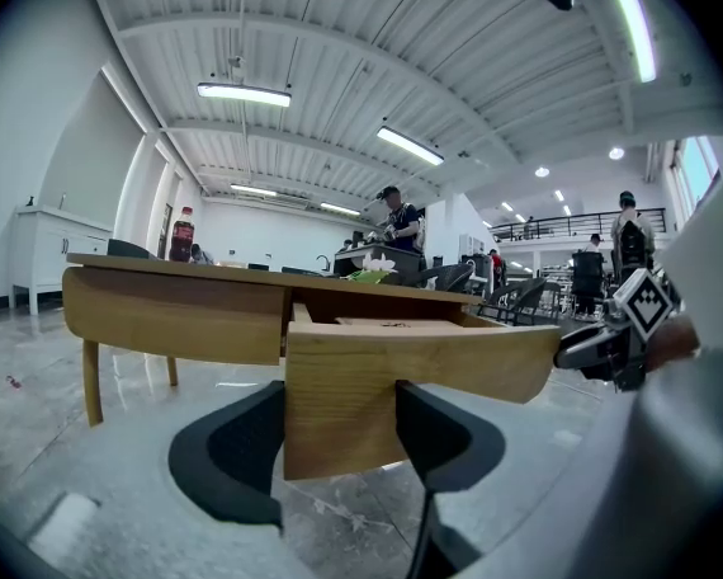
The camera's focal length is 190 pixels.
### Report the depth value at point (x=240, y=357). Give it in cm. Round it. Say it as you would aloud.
twenty-three centimetres

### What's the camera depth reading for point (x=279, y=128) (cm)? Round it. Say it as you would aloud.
two hundred forty-nine centimetres

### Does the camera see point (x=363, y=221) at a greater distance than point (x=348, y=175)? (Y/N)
Y

